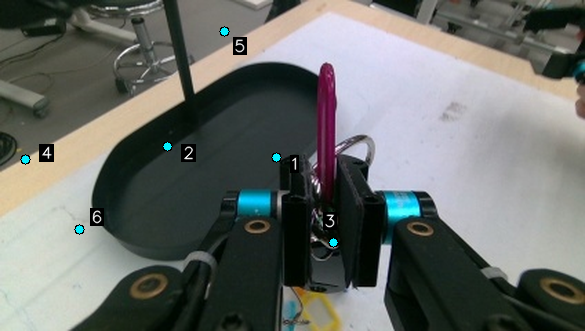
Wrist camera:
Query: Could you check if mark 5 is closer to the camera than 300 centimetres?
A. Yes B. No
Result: A.
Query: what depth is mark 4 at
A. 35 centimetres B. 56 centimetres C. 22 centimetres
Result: A.
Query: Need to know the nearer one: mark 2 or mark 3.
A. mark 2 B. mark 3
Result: B.
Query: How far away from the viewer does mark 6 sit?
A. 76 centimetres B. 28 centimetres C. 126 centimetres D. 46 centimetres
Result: B.
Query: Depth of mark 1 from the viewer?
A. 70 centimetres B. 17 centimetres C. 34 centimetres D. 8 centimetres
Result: C.
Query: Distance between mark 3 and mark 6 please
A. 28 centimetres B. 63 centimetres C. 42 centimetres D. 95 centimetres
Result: A.
